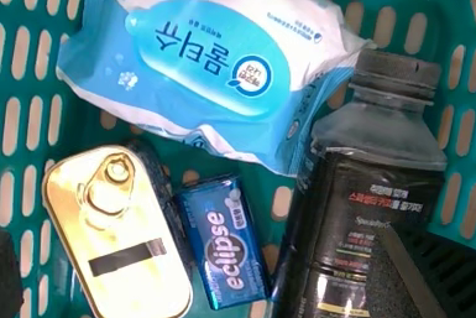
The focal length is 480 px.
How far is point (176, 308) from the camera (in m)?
0.26
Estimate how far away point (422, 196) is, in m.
0.22
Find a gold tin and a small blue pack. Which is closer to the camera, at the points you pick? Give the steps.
Gold tin: pixel (99, 196), depth ≈ 24.6 cm
Small blue pack: pixel (218, 222), depth ≈ 27.2 cm
Compare the depths: 24.6 < 27.2
Answer: gold tin
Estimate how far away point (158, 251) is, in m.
0.25
